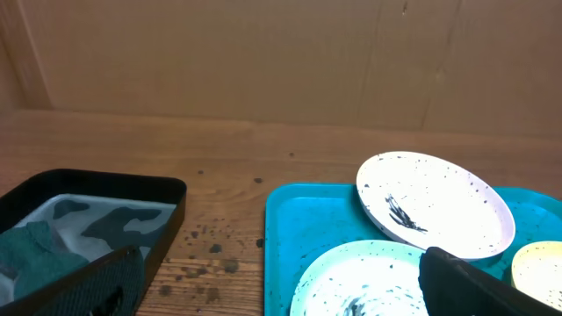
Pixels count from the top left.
### Would you need to slide right to line up with the light blue plate at pixel <317, 219>?
Yes.

### Relative to the TCP, is the teal cloth at pixel <32, 257> off to the right?
No.

### i need the depth for the white plate at pixel <432, 205>
0.377 m.

### How far should the end effector advance along its axis to be level with the light blue plate at pixel <317, 219>?
0.212 m.

### Is the white plate at pixel <432, 205> to your left, gripper-wise?
No.

### Tool tip moves 0.16 m along its heading. Still short of the teal cloth at pixel <32, 257> afterwards?
No.

